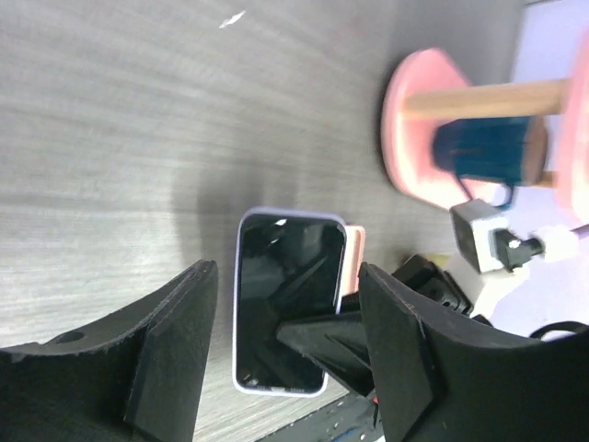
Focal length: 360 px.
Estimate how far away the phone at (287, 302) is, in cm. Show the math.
Physical size ≈ 7.6 cm
Endpoints: (234, 297), (339, 308)
Apparent size = sqrt((339 - 234)^2 + (308 - 297)^2) = 106 px
Distance = focal length * physical size / apparent size = 360 * 7.6 / 106 = 25.8 cm
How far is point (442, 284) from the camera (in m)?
0.241
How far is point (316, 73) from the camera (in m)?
0.338
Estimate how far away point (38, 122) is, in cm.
19.5
